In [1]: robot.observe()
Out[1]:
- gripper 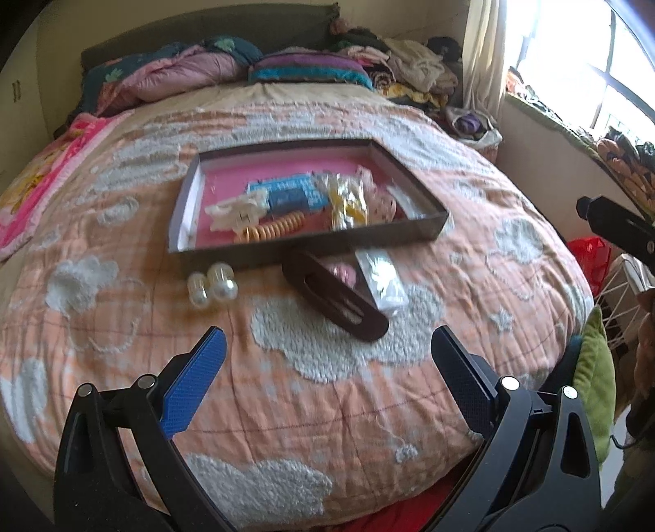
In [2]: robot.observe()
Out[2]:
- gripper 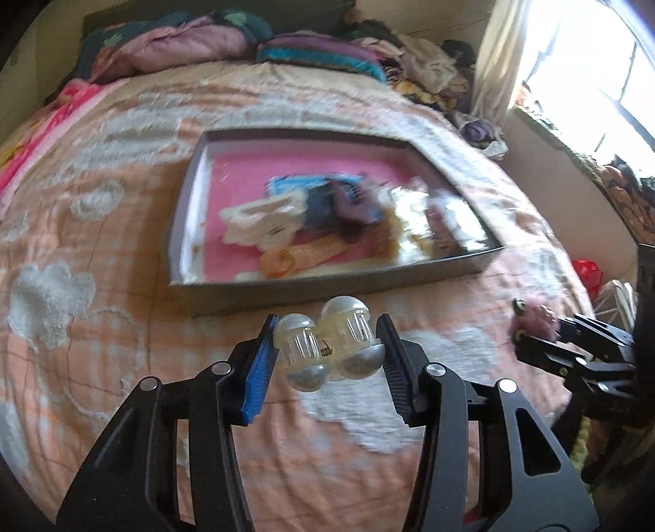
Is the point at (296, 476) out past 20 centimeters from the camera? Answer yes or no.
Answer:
no
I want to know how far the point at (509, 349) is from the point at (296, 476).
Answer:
The distance separating the point at (509, 349) and the point at (296, 476) is roughly 22 centimeters.
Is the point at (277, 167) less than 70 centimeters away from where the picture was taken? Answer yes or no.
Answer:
yes
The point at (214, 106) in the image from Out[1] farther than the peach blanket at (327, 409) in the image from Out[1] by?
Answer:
The depth of the point at (214, 106) in the image from Out[1] exceeds that of the peach blanket at (327, 409) in the image from Out[1] by 48 centimeters.
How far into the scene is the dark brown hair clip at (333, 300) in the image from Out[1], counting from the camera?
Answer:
The depth at the dark brown hair clip at (333, 300) in the image from Out[1] is 20 centimeters.
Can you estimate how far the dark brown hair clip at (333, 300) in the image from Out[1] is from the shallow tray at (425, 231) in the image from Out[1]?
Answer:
Going straight from the shallow tray at (425, 231) in the image from Out[1] to the dark brown hair clip at (333, 300) in the image from Out[1] covers 14 centimeters.
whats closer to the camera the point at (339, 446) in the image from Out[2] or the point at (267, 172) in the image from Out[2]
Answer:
Comparing the point at (339, 446) in the image from Out[2] with the point at (267, 172) in the image from Out[2], the nearer to the camera is the point at (339, 446) in the image from Out[2].
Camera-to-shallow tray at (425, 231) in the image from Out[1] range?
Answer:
The depth at the shallow tray at (425, 231) in the image from Out[1] is 27 centimeters.
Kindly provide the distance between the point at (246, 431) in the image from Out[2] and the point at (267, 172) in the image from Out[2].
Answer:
The vector from the point at (246, 431) in the image from Out[2] to the point at (267, 172) in the image from Out[2] has a length of 25 centimeters.
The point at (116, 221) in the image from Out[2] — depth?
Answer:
The point at (116, 221) in the image from Out[2] has a depth from the camera of 18 centimeters.
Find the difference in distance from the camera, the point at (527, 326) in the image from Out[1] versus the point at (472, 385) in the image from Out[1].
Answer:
The extra depth of the point at (527, 326) in the image from Out[1] over the point at (472, 385) in the image from Out[1] is 16 centimeters.
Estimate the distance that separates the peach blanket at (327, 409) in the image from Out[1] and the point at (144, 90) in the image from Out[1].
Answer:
Going straight from the peach blanket at (327, 409) in the image from Out[1] to the point at (144, 90) in the image from Out[1] covers 139 centimeters.
